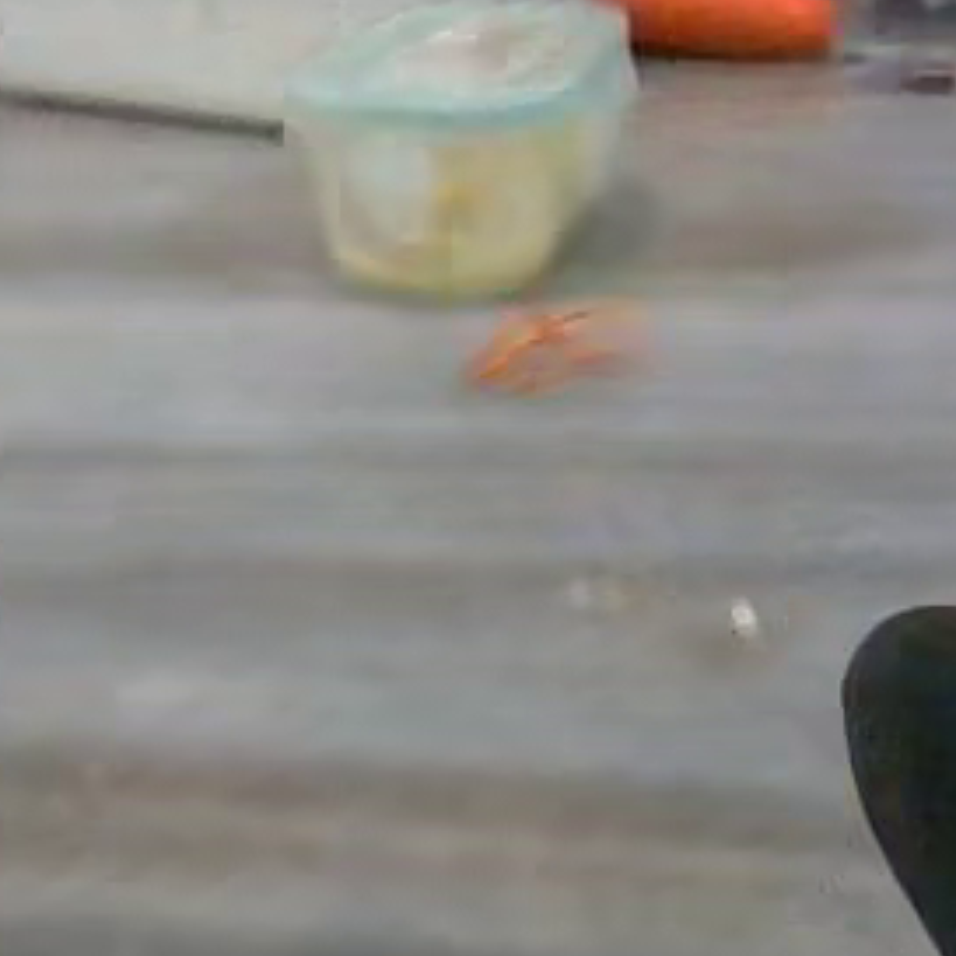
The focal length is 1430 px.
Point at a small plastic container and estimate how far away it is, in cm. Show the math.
Pixel: (460, 127)
Edges: (299, 148), (614, 148)
Size in the image = 614 - 299 = 315 px
Actual size: about 6.5 cm
Depth = focal length * actual size / size in the image = 1430 * 6.5 / 315 = 29.5 cm
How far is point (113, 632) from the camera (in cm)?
18.9
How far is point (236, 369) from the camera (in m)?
0.257
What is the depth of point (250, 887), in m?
0.149
